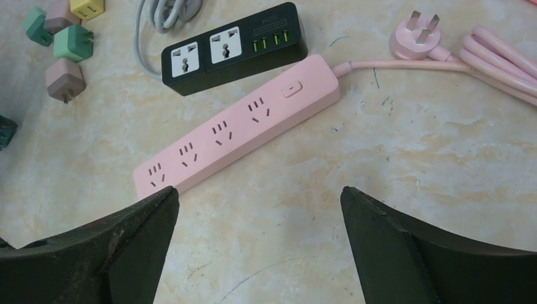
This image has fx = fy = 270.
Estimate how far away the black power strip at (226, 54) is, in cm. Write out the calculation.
Actual span ≈ 15.9 cm
Edges: (162, 76), (303, 28)
Apparent span = sqrt((303 - 162)^2 + (76 - 28)^2) = 149 px
Distance from the camera = focal length * actual span / apparent span = 270 * 15.9 / 149 = 28.8 cm
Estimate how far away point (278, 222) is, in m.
0.260
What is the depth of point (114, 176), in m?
0.337
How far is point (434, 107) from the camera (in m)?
0.235
